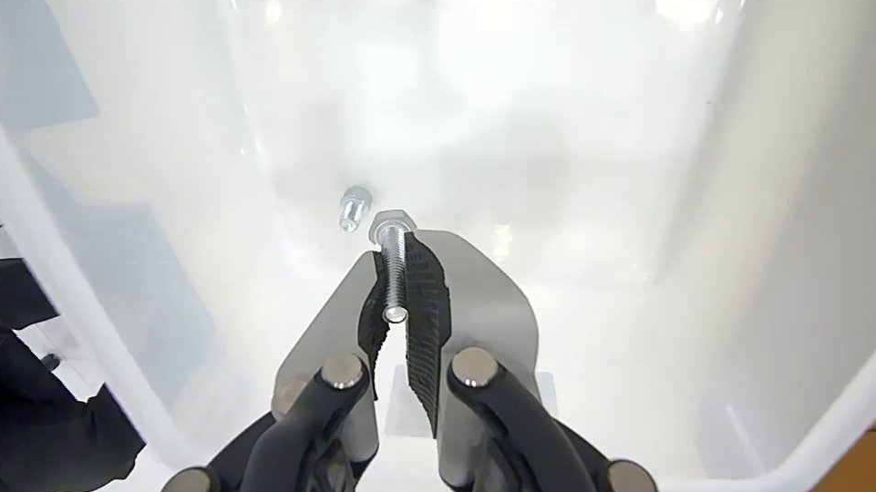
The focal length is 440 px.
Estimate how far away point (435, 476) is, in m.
0.14
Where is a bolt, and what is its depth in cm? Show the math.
Pixel: (355, 203)
Edge pixels: (341, 227), (364, 187)
Size in pixels = sqrt((364 - 341)^2 + (227 - 187)^2) = 46 px
Physical size: about 2.0 cm
Depth = focal length * physical size / size in pixels = 440 * 2.0 / 46 = 19.1 cm
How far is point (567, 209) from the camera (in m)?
0.18
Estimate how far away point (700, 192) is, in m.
0.17
